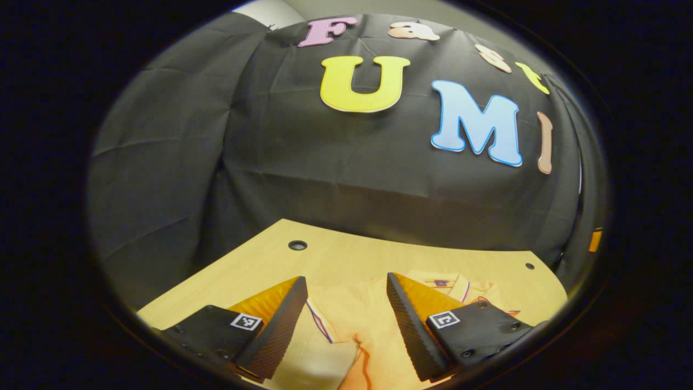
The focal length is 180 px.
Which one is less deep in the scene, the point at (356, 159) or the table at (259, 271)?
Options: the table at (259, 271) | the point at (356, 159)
the table at (259, 271)
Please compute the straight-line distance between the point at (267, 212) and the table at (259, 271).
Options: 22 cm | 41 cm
41 cm
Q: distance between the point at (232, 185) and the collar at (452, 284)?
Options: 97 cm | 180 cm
97 cm
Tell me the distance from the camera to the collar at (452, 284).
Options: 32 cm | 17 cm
32 cm
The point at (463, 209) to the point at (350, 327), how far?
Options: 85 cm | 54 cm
54 cm
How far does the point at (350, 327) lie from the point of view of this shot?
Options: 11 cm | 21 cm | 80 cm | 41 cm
21 cm
